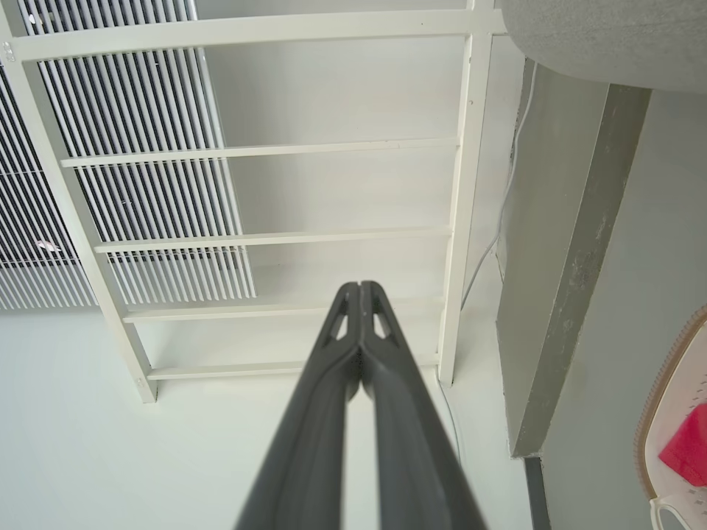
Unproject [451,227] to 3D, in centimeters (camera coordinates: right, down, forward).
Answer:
(22.1, -8.4, 81.2)

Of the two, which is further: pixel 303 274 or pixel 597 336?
pixel 303 274

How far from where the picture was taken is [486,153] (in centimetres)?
94.0

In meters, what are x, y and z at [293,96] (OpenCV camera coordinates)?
(-0.149, -0.424, 0.898)

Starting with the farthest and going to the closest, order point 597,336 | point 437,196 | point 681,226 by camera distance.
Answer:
point 437,196 → point 597,336 → point 681,226

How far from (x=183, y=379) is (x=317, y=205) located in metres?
0.65

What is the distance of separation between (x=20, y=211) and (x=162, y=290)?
1.459 feet

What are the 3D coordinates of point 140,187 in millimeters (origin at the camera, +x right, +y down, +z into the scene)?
(-465, -170, 775)

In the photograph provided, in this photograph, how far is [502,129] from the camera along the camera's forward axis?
914mm

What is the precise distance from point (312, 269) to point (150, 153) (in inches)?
21.36

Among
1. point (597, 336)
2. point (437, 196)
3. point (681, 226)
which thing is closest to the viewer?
point (681, 226)

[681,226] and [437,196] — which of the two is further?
[437,196]

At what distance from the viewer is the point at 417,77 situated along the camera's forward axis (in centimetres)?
88.5

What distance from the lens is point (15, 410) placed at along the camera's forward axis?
40.40 inches

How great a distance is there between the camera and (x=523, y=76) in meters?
0.84

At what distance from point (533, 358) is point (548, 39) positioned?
2.401ft

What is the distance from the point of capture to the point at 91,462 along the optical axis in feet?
3.21

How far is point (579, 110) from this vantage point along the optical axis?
625mm

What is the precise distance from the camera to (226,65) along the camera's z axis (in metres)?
0.86

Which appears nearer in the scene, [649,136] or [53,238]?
[649,136]

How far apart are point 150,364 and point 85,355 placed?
0.786 ft

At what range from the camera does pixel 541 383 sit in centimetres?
85.2

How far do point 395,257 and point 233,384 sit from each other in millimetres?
615
